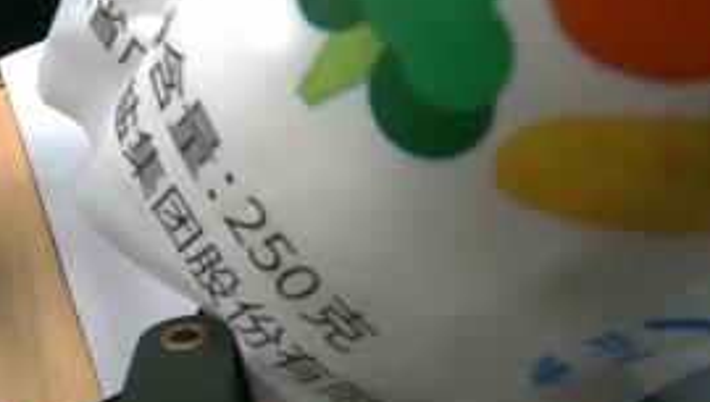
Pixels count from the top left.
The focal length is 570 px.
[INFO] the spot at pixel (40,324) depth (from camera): 20.4 cm.
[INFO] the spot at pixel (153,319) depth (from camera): 18.1 cm.
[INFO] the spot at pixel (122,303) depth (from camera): 18.8 cm.
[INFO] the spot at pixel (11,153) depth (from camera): 28.9 cm.
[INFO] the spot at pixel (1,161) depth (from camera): 28.7 cm.
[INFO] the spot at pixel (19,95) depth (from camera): 32.1 cm.
